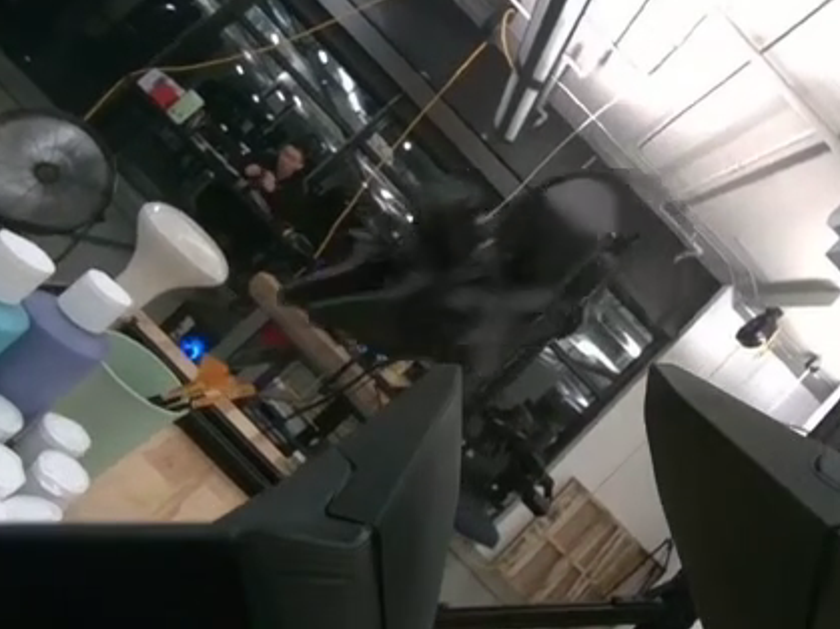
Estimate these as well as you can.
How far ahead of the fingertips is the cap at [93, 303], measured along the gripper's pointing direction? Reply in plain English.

Counting only the direction the gripper points, the cap at [93, 303] is ahead of the jaw tips by 206 mm.

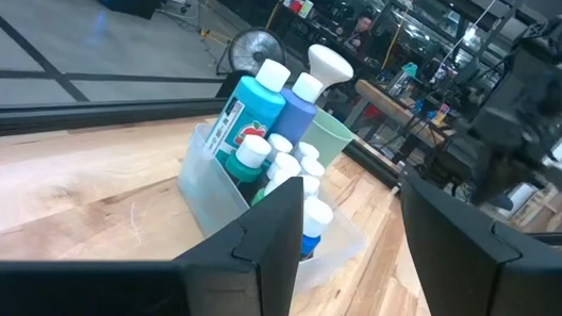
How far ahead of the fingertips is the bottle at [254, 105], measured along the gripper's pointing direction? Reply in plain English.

Counting only the direction the gripper points, the bottle at [254, 105] is ahead of the jaw tips by 215 mm.

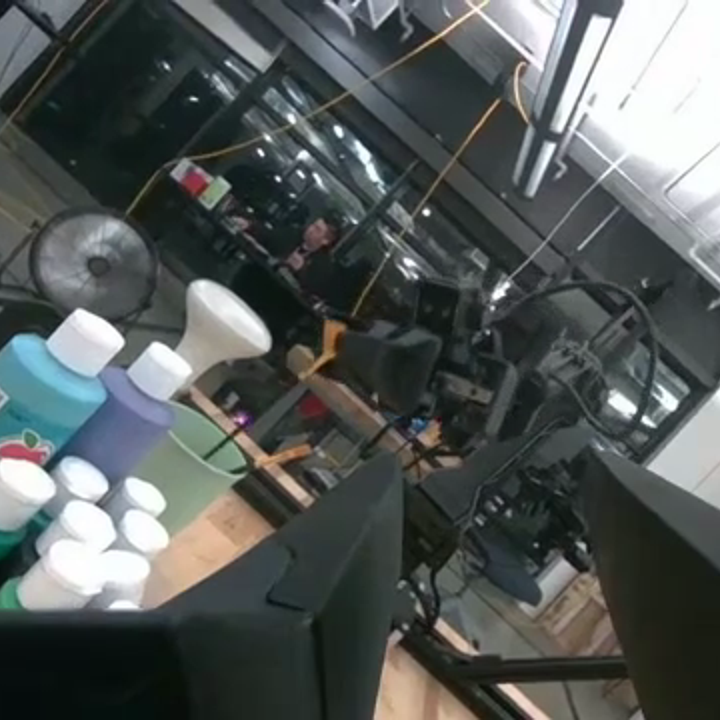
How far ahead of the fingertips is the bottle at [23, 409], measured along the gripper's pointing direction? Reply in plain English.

Counting only the direction the gripper points, the bottle at [23, 409] is ahead of the jaw tips by 170 mm.

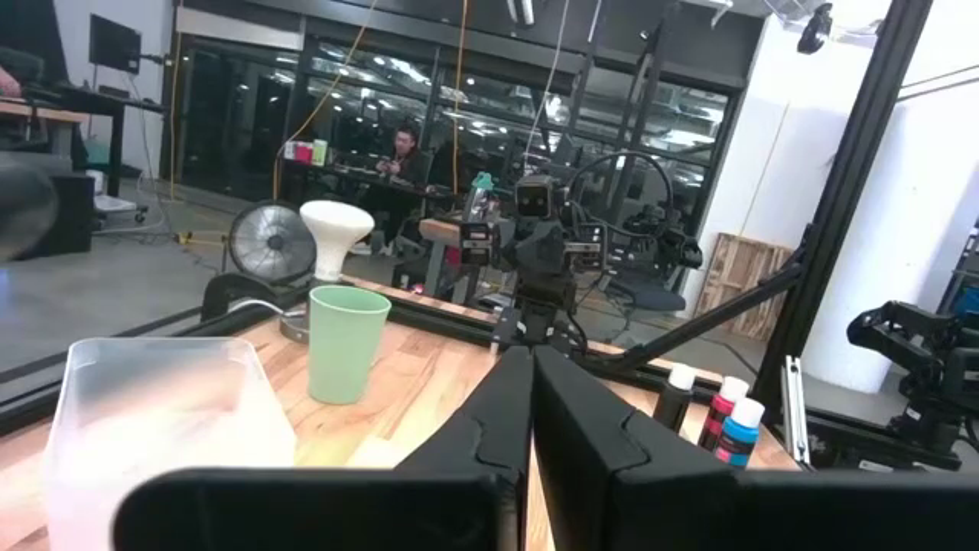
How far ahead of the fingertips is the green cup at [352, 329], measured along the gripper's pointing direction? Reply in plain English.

Counting only the direction the gripper points, the green cup at [352, 329] is ahead of the jaw tips by 339 mm.

